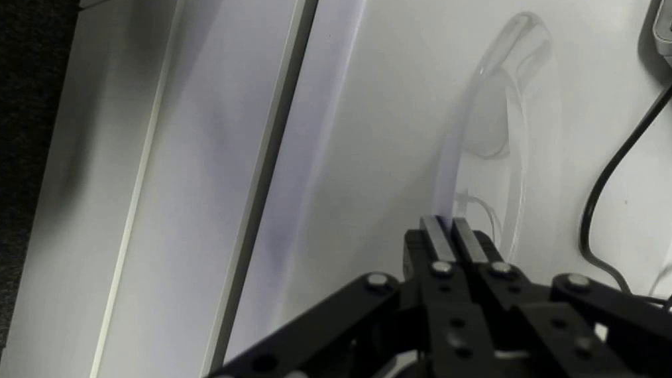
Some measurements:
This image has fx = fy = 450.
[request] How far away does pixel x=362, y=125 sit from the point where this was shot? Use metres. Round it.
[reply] 0.21 metres or so.
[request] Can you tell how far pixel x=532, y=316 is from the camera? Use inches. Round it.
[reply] Roughly 4 inches.
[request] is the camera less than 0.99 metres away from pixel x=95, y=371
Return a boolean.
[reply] True
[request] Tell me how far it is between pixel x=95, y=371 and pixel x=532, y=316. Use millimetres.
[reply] About 441 millimetres, straight-line.
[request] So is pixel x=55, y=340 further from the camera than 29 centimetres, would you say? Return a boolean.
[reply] True
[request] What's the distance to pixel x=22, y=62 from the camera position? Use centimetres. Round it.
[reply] 87 centimetres, roughly.
